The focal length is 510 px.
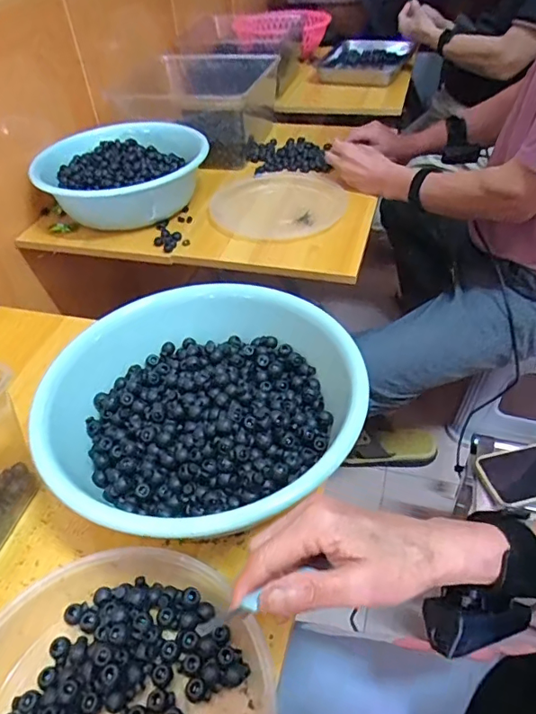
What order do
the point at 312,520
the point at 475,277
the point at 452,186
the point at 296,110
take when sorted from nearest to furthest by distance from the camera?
the point at 312,520
the point at 452,186
the point at 475,277
the point at 296,110

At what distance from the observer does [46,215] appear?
0.949 meters

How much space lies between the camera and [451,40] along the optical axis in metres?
1.091

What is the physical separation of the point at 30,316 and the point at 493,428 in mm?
877

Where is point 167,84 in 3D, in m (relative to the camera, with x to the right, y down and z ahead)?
(-0.223, -0.606, 1.130)

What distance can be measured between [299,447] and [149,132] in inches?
28.26

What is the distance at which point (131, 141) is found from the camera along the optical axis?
0.886 meters

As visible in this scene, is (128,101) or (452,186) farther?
(128,101)

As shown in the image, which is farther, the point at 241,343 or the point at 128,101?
the point at 128,101

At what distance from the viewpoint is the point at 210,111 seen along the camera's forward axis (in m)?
1.161

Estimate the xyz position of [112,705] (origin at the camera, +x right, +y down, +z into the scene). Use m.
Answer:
(-0.110, 0.247, 0.359)

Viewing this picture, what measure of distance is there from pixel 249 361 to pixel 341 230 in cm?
38.5

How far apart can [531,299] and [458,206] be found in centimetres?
19.6

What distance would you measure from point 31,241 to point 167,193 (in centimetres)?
25.0

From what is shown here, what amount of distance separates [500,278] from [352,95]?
678 mm

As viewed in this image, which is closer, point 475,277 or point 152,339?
point 152,339

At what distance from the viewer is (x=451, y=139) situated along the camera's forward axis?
0.982 m

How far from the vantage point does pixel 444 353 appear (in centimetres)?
82.7

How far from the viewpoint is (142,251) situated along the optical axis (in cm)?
82.5

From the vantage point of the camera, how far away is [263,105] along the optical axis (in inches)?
44.72

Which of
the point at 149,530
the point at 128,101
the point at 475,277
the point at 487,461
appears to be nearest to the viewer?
the point at 149,530

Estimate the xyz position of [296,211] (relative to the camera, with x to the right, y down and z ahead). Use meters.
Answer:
(0.049, -0.252, 0.880)

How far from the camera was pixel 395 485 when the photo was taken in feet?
3.464
